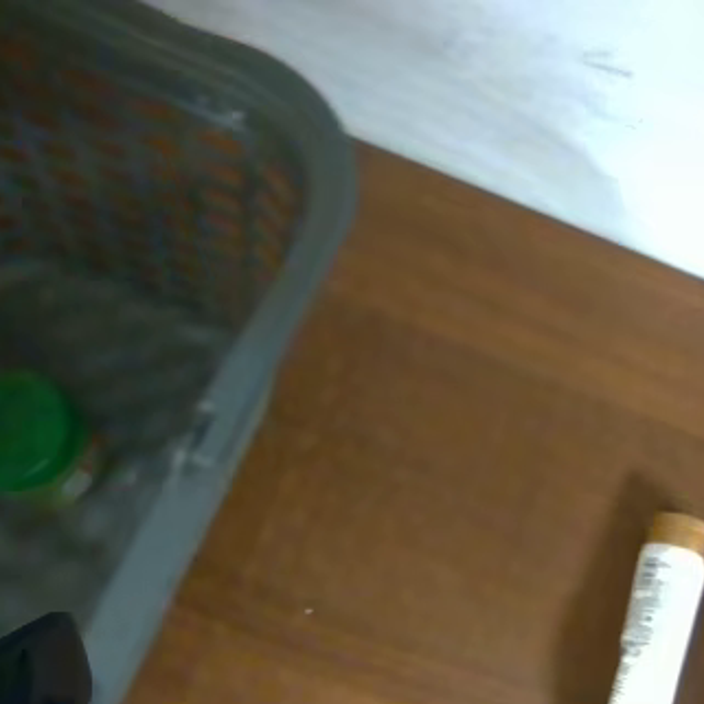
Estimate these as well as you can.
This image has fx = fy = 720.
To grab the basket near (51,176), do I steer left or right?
left

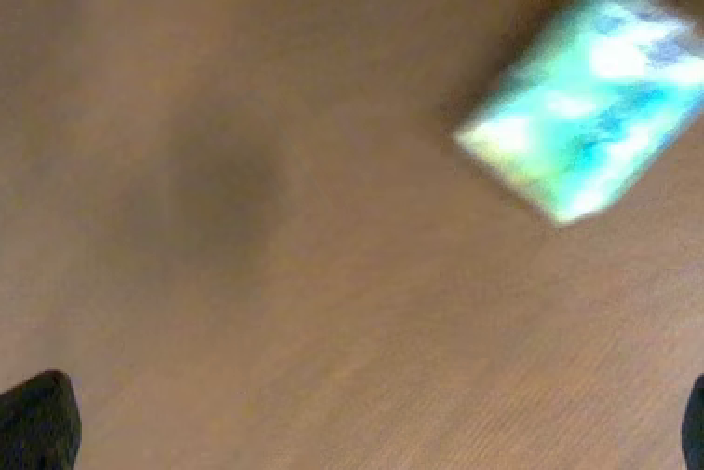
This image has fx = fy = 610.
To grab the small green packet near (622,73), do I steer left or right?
right

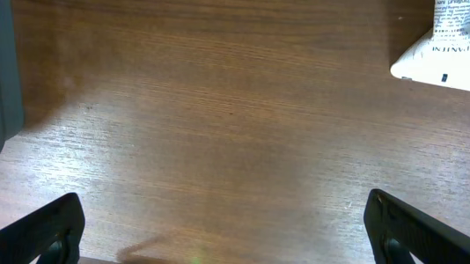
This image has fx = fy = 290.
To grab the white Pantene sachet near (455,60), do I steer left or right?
right

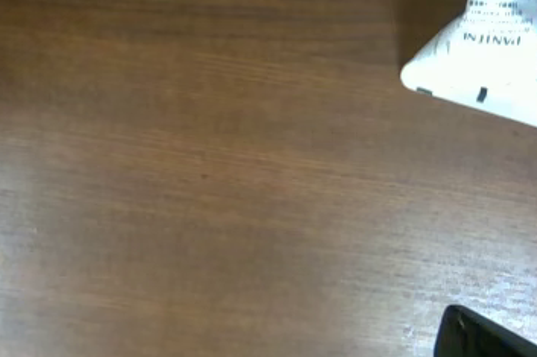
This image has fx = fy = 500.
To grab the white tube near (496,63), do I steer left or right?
right

